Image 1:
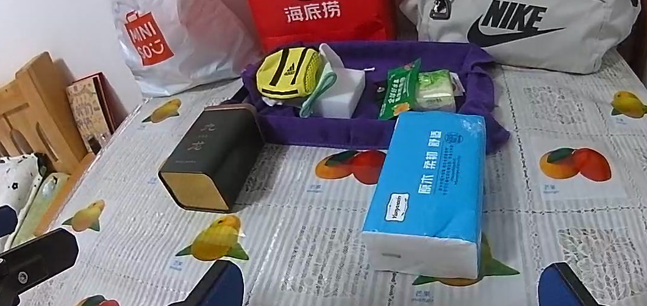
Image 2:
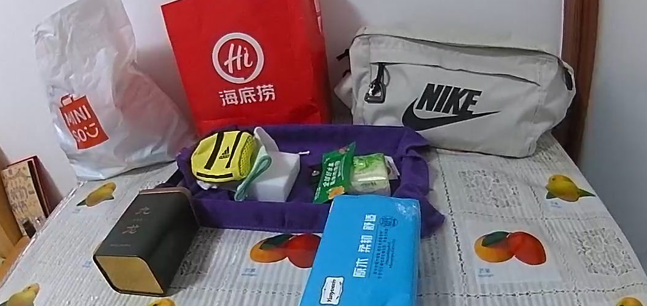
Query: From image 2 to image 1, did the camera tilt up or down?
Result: down
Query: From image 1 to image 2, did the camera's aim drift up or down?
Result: up
